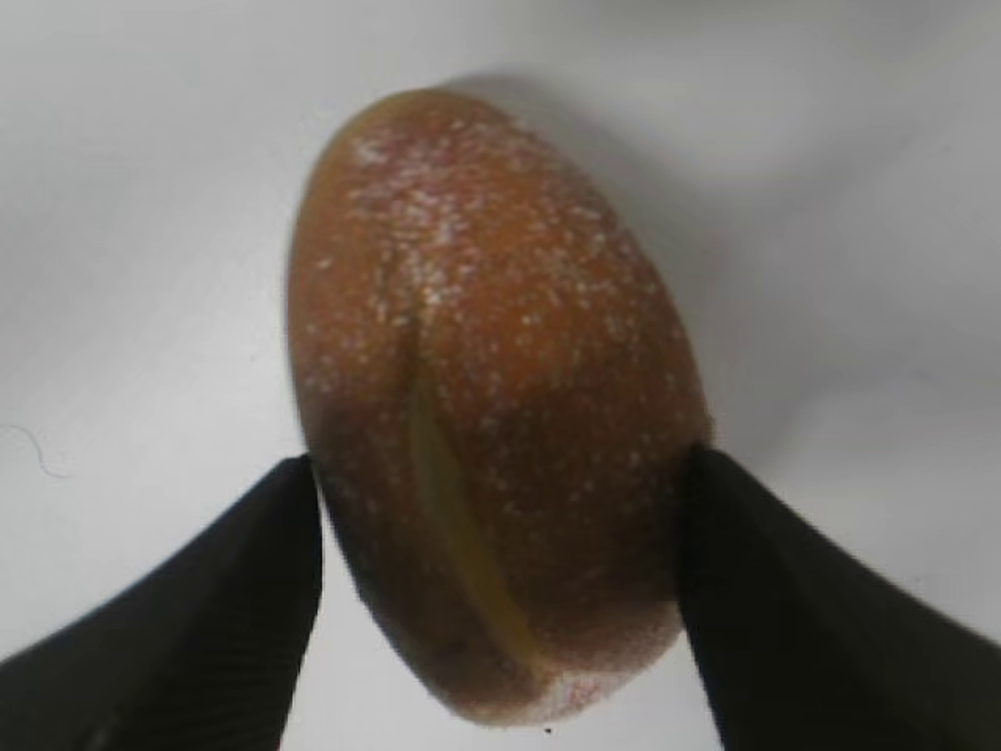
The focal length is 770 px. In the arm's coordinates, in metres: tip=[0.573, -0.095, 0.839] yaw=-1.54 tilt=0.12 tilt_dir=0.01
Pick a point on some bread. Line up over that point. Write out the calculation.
Bread: at (495, 390)
Spot straight below the gripper: (496, 508)
Error right in the image: about -0.001 m
Error up in the image: about 0.024 m
Image right, in the arm's axes = (cos(yaw), sin(yaw)) = (cos(-1.54), sin(-1.54)) = (0.031, -1.000)
Image up, in the arm's axes = (-sin(yaw), cos(yaw)) = (1.000, 0.031)
Move = error right * image right + error up * image up = -0.001 * (0.031, -1.000) + 0.024 * (1.000, 0.031) = (0.024, 0.002) m
New position = tip + move = (0.573, -0.095) + (0.024, 0.002) = (0.597, -0.093) m
Length of the move = sqrt(0.024^2 + 0.002^2) = 0.024 m
Lined up to begin with (within 0.02 m)? 0.024 >= 0.02, so no
